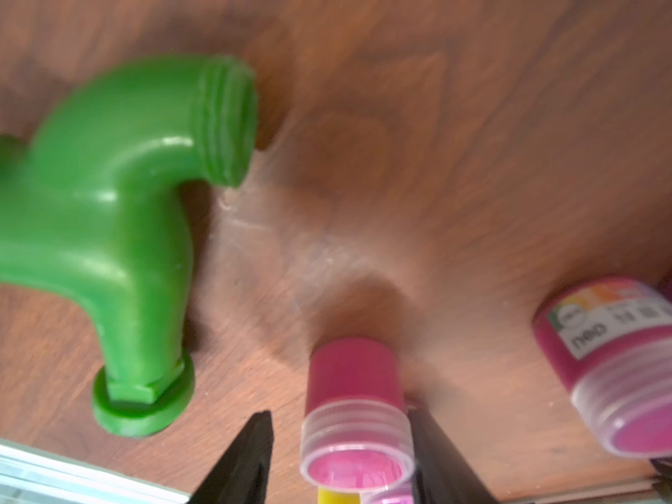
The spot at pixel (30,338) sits 4.1 in from the camera.
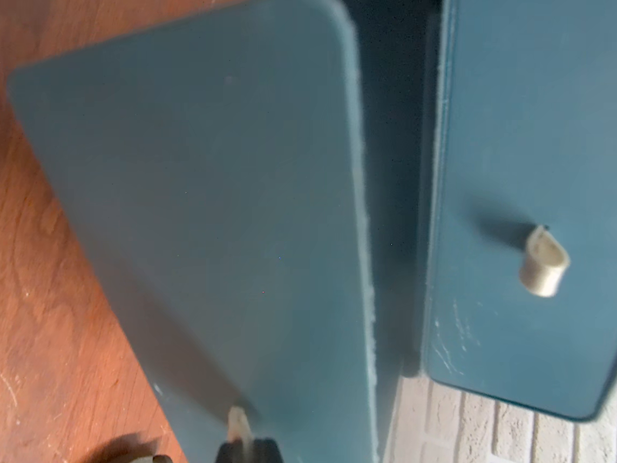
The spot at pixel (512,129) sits 5.1 in from the camera.
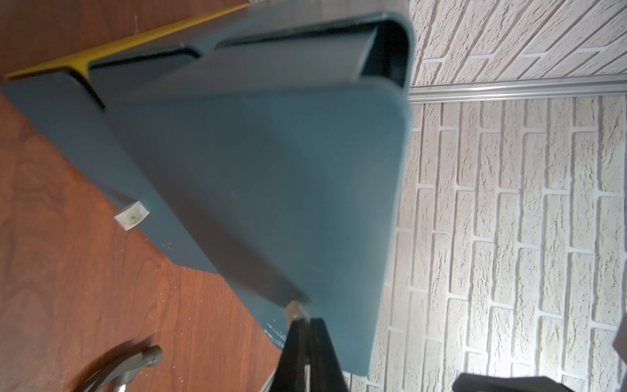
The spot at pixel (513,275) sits 21.9 in from the camera.
